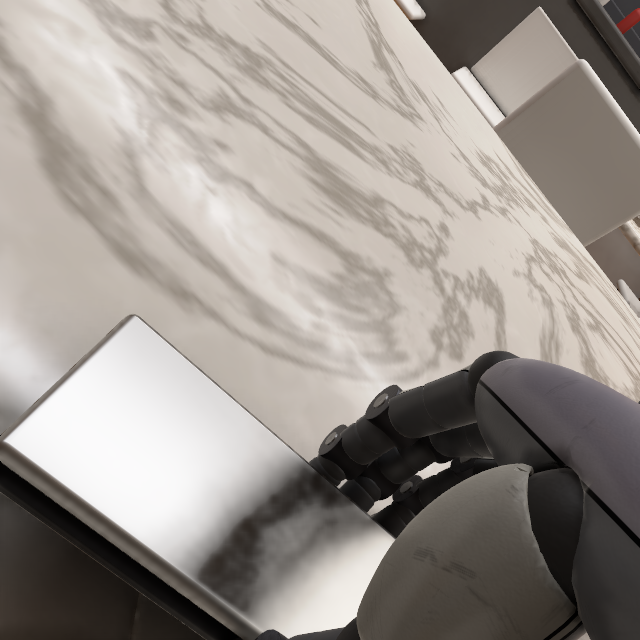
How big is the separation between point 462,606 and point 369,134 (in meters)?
0.419

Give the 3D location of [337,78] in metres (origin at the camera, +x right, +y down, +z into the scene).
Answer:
(0.015, -0.211, 0.456)

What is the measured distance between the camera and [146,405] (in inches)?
4.97

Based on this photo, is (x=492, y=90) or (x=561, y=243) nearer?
(x=561, y=243)

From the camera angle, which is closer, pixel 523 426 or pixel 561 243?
pixel 523 426

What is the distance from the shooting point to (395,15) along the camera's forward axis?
2.534 feet

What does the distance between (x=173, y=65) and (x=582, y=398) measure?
27.7 cm

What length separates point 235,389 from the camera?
19.9 cm

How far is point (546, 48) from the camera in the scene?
2783 millimetres

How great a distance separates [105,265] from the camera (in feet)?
0.610

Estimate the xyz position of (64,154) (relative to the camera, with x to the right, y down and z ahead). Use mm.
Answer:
(-97, -63, 199)

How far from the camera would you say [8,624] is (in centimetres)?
11.8

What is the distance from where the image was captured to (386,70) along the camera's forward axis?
582 mm

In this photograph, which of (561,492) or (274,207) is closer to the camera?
(561,492)

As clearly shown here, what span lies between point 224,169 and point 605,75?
3168mm

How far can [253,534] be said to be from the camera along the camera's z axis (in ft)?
0.419

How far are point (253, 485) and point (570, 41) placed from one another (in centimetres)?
328.3

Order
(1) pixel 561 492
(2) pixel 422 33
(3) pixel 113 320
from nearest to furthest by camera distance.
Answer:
(1) pixel 561 492 → (3) pixel 113 320 → (2) pixel 422 33

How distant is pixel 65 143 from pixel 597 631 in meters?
0.218

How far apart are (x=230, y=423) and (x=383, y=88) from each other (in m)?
0.487

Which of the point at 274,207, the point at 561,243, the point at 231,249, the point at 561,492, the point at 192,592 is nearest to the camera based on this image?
the point at 561,492

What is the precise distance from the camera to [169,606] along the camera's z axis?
117 millimetres

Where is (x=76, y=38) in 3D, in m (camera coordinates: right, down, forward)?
(-0.111, -0.128, 0.238)
